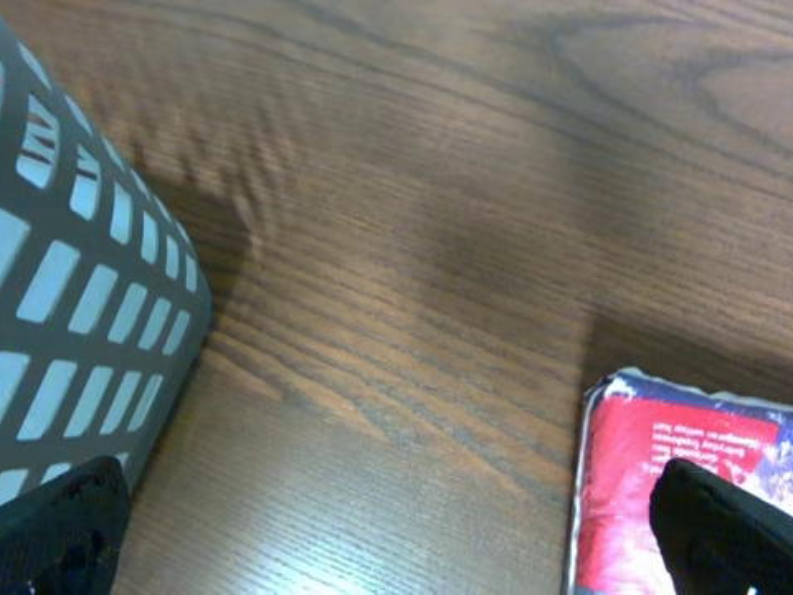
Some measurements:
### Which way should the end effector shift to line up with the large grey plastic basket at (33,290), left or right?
left

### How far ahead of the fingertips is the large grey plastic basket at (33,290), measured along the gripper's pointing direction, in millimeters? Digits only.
65

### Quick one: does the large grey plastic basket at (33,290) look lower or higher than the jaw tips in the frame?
higher

